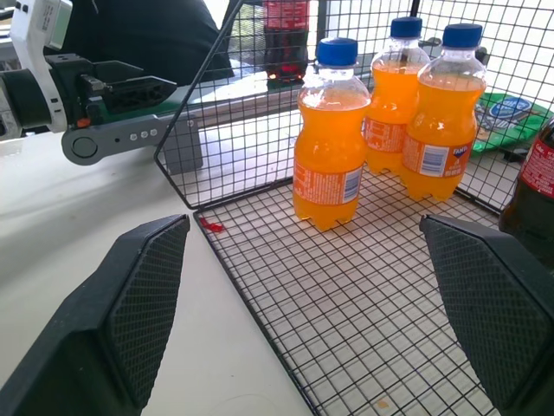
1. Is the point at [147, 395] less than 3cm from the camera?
No.
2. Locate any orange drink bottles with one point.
[331, 139]
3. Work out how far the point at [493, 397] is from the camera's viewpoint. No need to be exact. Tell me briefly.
The camera is 7cm from the point at [493, 397].
